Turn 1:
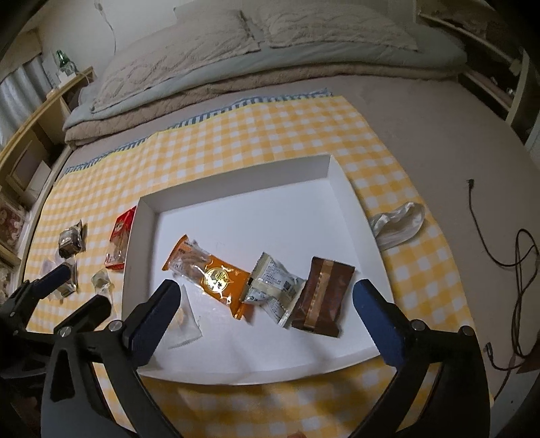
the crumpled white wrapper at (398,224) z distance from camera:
24.5 centimeters.
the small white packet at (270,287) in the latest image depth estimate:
22.2 centimeters.
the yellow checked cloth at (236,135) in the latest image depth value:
40.9 centimeters.
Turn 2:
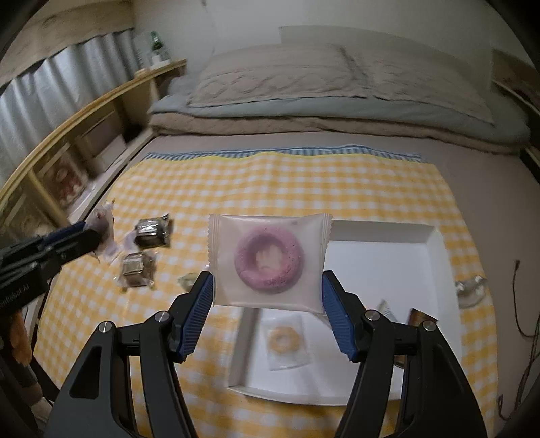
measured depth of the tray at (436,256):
26.8 centimeters.
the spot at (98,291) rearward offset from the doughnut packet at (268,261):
21.3 centimeters.
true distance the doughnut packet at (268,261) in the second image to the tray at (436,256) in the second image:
34.2 centimeters.
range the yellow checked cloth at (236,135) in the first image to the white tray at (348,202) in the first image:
27.5 centimeters.
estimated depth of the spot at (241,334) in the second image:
23.7 centimeters.
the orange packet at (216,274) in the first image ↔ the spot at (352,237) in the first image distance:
18.2 centimeters.
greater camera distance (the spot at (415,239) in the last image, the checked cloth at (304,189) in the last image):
The checked cloth at (304,189) in the last image.
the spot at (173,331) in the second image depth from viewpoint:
6.4 centimeters.
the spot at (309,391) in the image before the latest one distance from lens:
17.5 centimeters.
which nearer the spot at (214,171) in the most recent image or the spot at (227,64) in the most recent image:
The spot at (214,171) in the most recent image.
